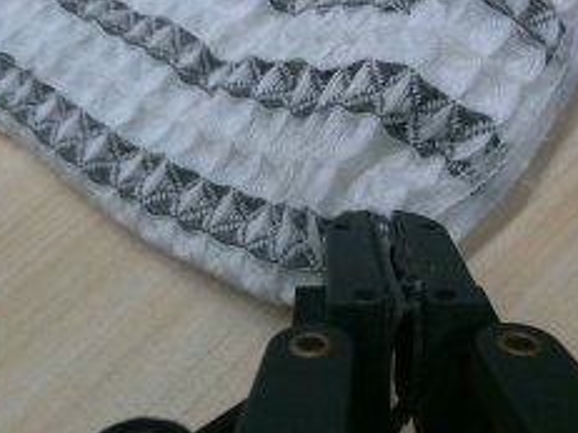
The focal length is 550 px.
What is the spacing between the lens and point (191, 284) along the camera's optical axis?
0.134m

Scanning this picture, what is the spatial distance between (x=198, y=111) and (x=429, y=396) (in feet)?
0.332

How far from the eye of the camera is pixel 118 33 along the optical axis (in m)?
0.167

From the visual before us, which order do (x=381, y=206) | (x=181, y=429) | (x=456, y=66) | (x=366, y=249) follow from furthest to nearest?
(x=456, y=66) → (x=381, y=206) → (x=366, y=249) → (x=181, y=429)

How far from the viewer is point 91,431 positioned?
0.404ft

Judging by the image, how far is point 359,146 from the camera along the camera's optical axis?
4.67 inches

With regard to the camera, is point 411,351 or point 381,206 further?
point 381,206

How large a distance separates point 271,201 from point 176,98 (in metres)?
0.044

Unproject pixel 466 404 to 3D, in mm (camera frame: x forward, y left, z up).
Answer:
(73, -25, -26)

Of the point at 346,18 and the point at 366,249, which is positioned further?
the point at 346,18

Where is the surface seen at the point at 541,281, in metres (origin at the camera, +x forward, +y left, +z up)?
(0.119, -0.058, -0.015)

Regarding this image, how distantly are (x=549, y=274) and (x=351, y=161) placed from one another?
0.172ft

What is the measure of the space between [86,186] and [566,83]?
12.8 cm

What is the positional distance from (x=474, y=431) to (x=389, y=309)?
0.020 meters

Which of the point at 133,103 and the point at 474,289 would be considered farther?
the point at 133,103

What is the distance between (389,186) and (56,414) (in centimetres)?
9.0

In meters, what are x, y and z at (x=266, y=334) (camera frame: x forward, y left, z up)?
(0.125, 0.005, -0.027)

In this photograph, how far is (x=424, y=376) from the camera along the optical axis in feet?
0.244

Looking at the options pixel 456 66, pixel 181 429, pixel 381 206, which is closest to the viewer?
pixel 181 429

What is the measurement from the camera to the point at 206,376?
124 millimetres

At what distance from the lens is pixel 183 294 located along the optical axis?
133mm

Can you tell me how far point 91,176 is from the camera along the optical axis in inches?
5.81

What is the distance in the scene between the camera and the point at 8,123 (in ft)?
0.530
